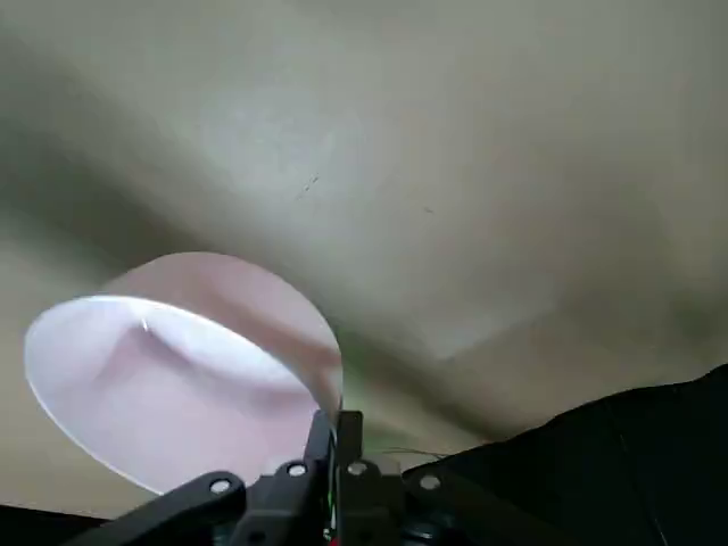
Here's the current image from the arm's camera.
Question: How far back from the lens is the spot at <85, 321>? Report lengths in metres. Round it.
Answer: Depth: 0.16 metres.

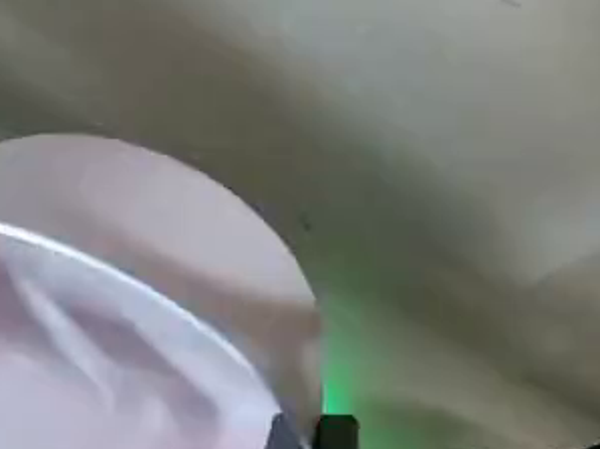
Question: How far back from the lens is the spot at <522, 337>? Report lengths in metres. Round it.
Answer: Depth: 0.65 metres.

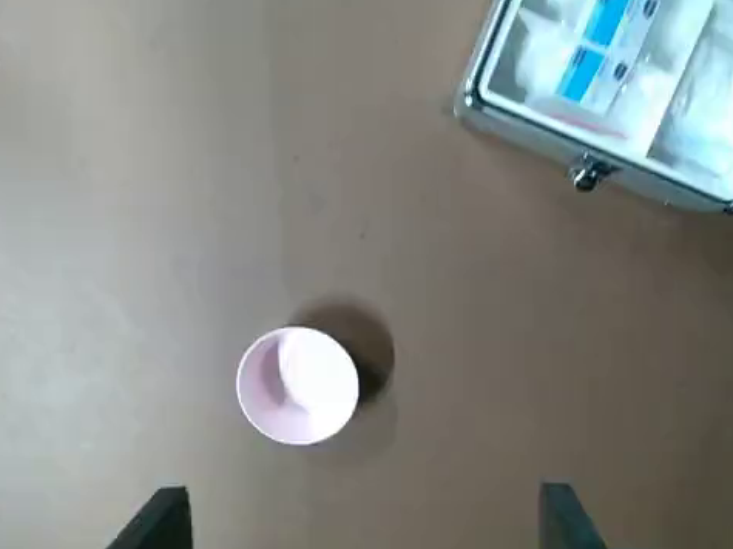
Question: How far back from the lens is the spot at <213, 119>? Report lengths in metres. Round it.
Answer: Depth: 0.60 metres.

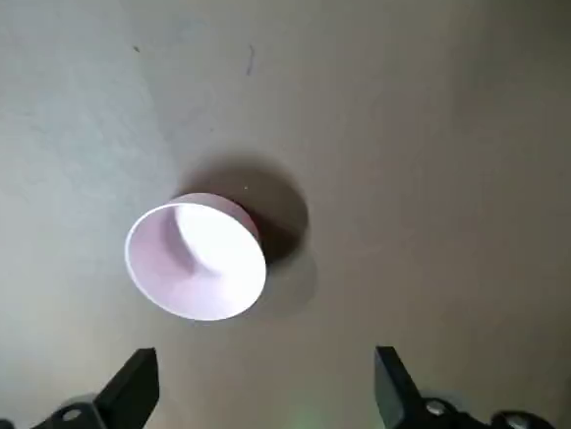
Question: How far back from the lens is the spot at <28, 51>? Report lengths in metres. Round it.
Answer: Depth: 0.30 metres.

